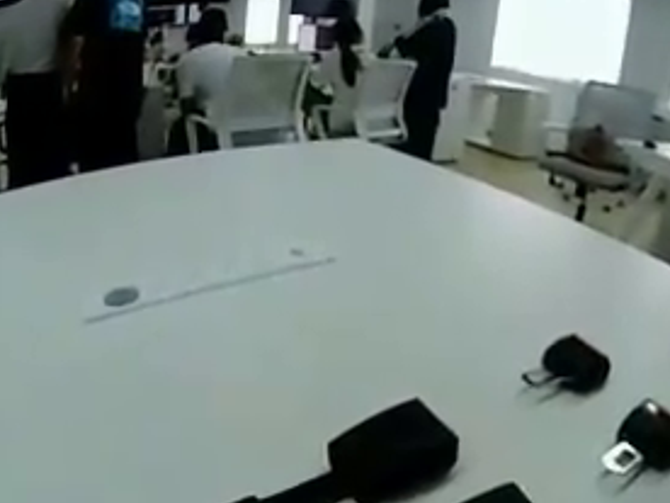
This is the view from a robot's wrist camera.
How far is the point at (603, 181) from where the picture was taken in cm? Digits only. 242
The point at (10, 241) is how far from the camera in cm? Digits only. 65
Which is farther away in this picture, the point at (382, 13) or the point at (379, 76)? point at (382, 13)
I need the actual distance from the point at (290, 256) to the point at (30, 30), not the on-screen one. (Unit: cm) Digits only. 253
